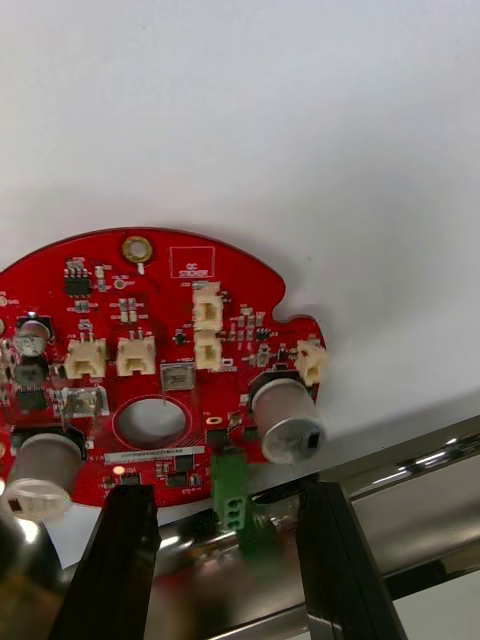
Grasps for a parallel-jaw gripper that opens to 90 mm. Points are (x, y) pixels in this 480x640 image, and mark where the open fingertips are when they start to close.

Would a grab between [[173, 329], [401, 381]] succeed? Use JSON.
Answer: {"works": false, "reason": "slips"}

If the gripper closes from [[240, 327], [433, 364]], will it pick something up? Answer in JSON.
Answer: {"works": false, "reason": "slips"}

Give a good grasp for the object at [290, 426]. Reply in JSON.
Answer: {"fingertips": [[231, 368], [331, 433]]}

